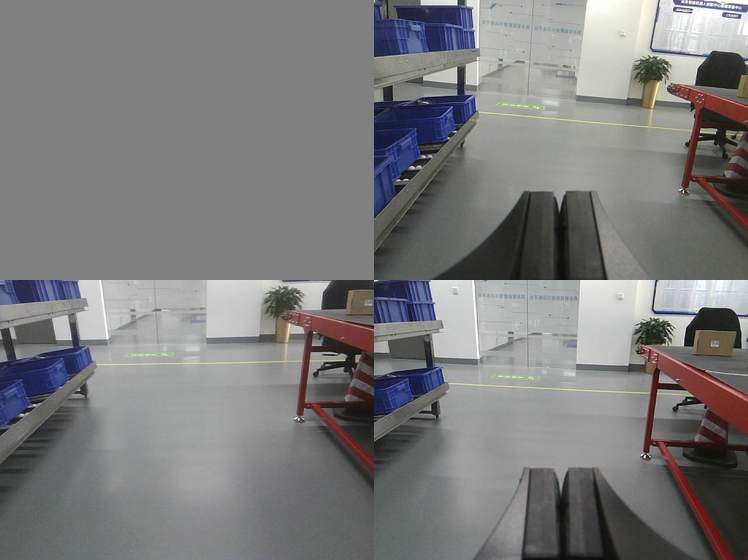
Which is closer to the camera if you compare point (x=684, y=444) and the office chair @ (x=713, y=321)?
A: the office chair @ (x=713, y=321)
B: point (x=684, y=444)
B: point (x=684, y=444)
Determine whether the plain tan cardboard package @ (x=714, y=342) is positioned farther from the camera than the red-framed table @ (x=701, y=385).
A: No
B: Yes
B: Yes
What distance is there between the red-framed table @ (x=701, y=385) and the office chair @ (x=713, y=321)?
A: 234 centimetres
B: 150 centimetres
A: 234 centimetres
